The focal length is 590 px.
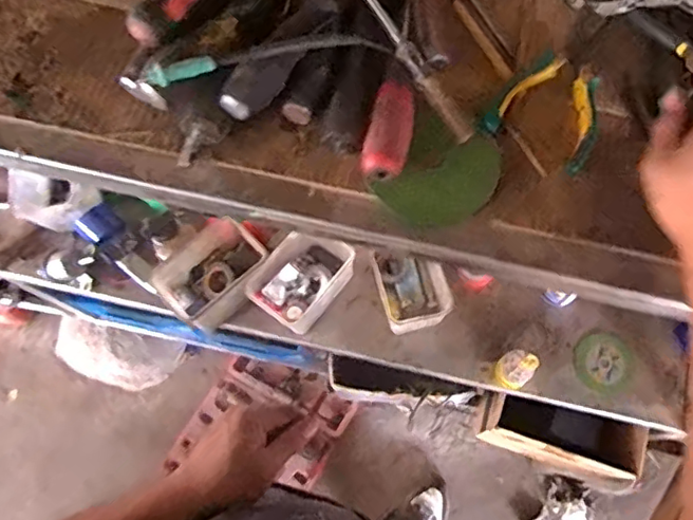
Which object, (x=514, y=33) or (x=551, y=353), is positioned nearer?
(x=514, y=33)

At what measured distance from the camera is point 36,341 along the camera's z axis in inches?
60.51

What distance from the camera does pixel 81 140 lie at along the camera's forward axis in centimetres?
46.9

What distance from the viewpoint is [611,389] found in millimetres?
938

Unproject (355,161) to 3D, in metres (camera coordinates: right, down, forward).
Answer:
(0.009, -0.073, 0.439)

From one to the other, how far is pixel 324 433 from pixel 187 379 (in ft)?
1.161

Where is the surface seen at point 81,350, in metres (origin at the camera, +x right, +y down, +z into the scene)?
(-0.594, 0.205, 1.493)

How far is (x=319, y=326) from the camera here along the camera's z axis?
100.3cm

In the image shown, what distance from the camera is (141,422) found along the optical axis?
4.946ft

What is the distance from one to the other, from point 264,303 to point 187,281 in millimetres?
148

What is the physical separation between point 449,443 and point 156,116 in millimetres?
1138

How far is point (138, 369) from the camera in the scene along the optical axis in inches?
57.17

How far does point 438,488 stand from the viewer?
4.451 feet

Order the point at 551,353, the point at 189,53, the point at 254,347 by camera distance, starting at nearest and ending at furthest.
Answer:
the point at 189,53 → the point at 551,353 → the point at 254,347

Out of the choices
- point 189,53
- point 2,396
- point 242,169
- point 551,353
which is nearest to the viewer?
point 189,53

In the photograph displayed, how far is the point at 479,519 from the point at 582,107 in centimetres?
117.3

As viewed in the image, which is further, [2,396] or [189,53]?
[2,396]

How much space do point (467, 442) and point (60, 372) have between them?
96.8cm

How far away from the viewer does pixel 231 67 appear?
16.57 inches

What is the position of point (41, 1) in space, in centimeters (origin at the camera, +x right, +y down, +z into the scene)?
(-24.0, -20.8, 51.4)

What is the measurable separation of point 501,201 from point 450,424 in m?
1.068

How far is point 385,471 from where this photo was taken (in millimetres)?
1403

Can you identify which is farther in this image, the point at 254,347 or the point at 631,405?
the point at 254,347
